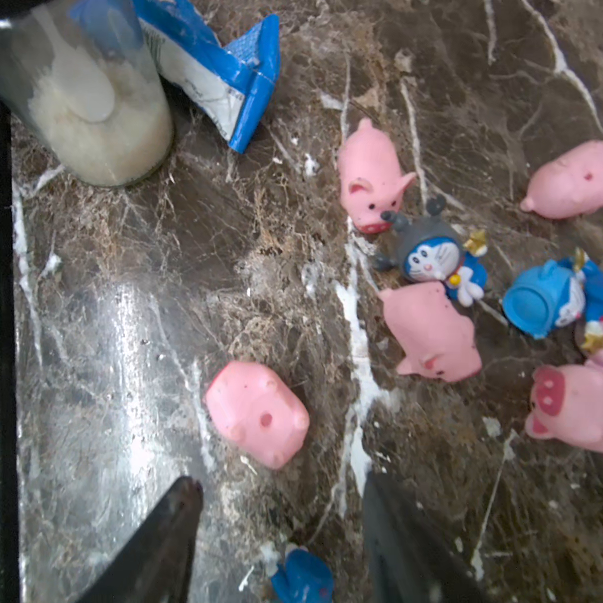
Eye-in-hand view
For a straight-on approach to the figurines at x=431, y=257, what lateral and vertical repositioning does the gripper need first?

Right 2.6 inches, up 1.4 inches.

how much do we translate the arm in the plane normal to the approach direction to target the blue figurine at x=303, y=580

Right 0.3 inches, down 2.3 inches.

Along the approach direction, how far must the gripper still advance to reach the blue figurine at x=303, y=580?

0.3 inches.

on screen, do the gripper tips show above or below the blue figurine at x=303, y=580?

Above.

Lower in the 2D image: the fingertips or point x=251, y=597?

Point x=251, y=597.

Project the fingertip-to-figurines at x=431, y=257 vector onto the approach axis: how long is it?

3.2 inches.

